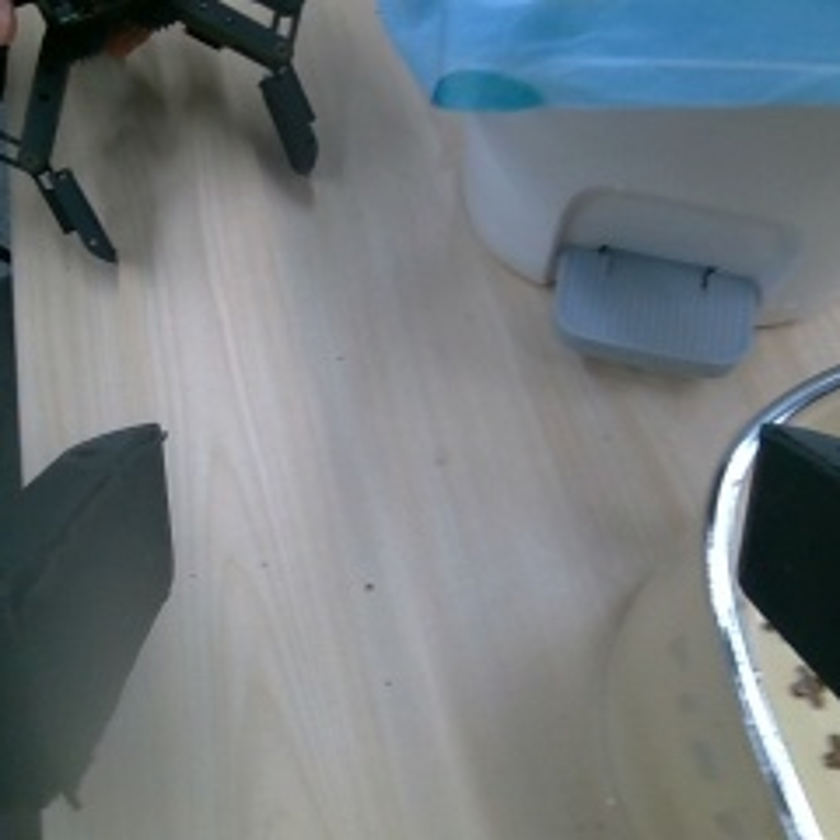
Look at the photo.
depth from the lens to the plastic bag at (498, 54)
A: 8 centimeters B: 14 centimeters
B: 14 centimeters
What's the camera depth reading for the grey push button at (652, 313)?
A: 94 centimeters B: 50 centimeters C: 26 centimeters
C: 26 centimeters
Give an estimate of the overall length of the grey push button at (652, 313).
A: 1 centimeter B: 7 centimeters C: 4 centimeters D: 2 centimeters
B: 7 centimeters
